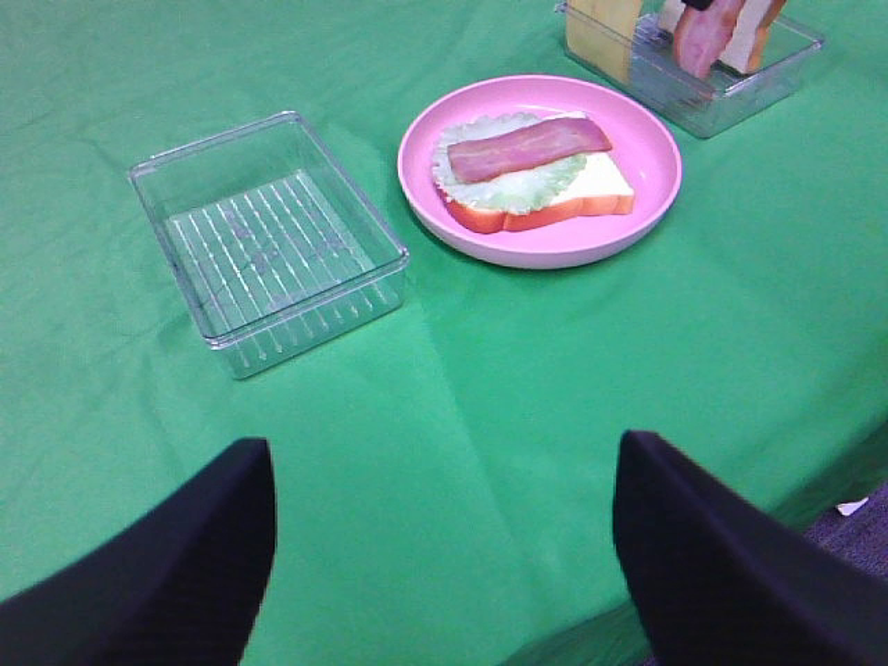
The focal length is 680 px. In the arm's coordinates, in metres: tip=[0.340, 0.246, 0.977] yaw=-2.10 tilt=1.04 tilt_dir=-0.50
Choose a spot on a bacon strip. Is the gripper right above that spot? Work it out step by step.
Bacon strip: at (479, 160)
Going straight down, the gripper lands: below the picture
Offset right in the picture ≈ 0.026 m
Offset up in the picture ≈ 0.354 m
Picture right, in the arm's axes = (cos(yaw), sin(yaw)) = (cos(-2.10), sin(-2.10)) = (-0.505, -0.863)
Picture up, in the arm's axes = (-sin(yaw), cos(yaw)) = (0.863, -0.505)
Move = offset right × picture right + offset up × picture up = 0.026 × (-0.505, -0.863) + 0.354 × (0.863, -0.505) = (0.292, -0.201) m
New position = tip + move = (0.340, 0.246) + (0.292, -0.201) = (0.632, 0.045) m
Length of the move = √(0.292² + (-0.201)²) = 0.354 m
Lined up (within 0.02 m)? 0.354 ≥ 0.02, so no
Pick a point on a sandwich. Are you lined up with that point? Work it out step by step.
Sandwich: at (509, 172)
Going straight down, the gripper lands: below the picture
Offset right in the picture ≈ 0.048 m
Offset up in the picture ≈ 0.342 m
Picture right, in the arm's axes = (cos(yaw), sin(yaw)) = (cos(-2.10), sin(-2.10)) = (-0.505, -0.863)
Picture up, in the arm's axes = (-sin(yaw), cos(yaw)) = (0.863, -0.505)
Move = offset right × picture right + offset up × picture up = 0.048 × (-0.505, -0.863) + 0.342 × (0.863, -0.505) = (0.271, -0.214) m
New position = tip + move = (0.340, 0.246) + (0.271, -0.214) = (0.611, 0.032) m
Length of the move = √(0.271² + (-0.214)²) = 0.345 m
Lined up (within 0.02 m)? 0.345 ≥ 0.02, so no
